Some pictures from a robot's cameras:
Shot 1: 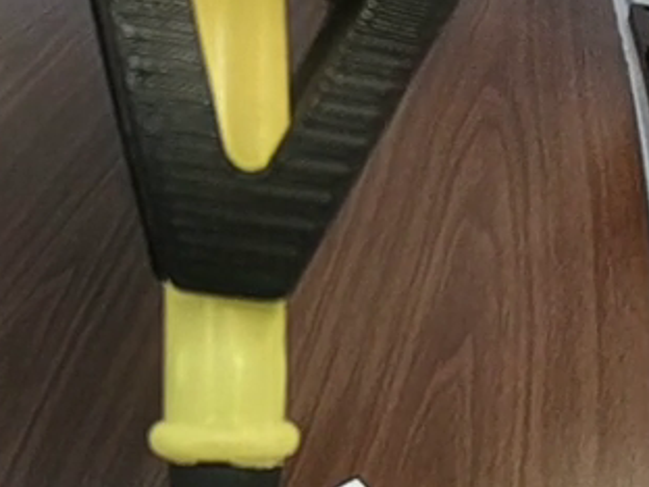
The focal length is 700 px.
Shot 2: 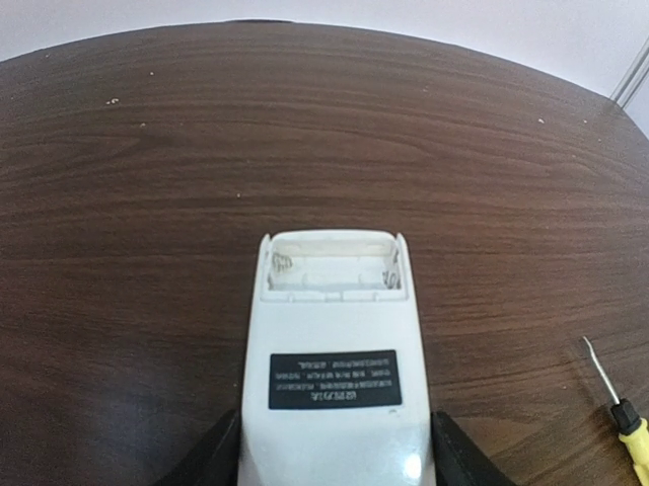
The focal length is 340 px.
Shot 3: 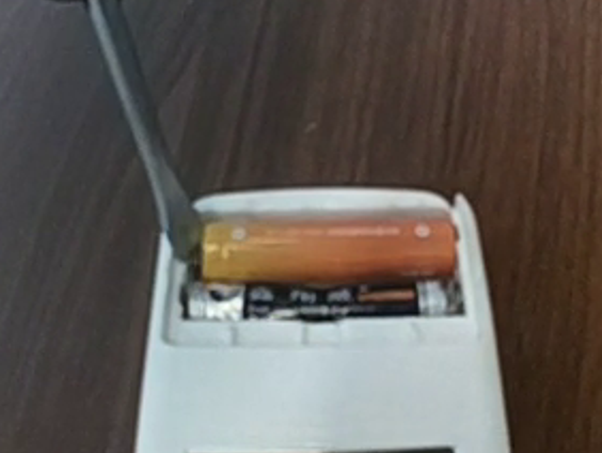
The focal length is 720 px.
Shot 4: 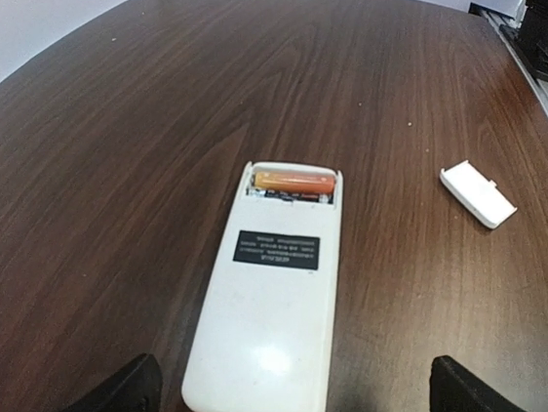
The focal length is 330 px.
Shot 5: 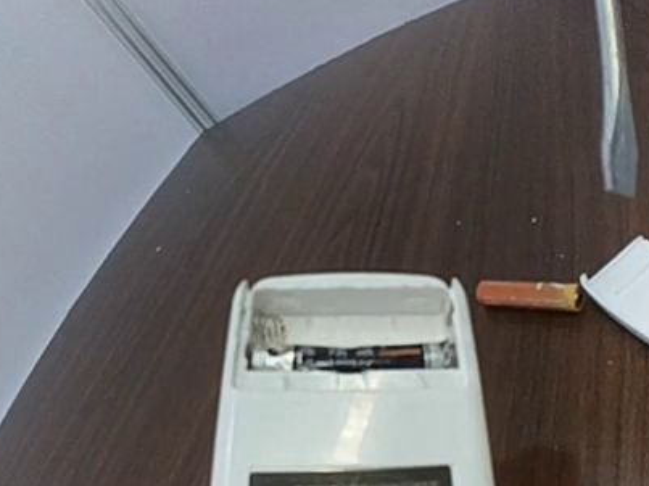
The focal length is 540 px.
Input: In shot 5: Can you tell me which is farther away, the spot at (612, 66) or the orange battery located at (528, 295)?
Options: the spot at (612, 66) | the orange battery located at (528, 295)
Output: the orange battery located at (528, 295)
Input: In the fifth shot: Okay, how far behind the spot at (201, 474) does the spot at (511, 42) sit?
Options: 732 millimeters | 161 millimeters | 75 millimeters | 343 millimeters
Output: 161 millimeters
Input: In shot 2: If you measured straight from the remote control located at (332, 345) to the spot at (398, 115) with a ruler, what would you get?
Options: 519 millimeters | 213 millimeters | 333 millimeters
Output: 213 millimeters
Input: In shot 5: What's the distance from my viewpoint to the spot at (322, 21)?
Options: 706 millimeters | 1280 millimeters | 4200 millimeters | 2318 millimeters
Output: 706 millimeters
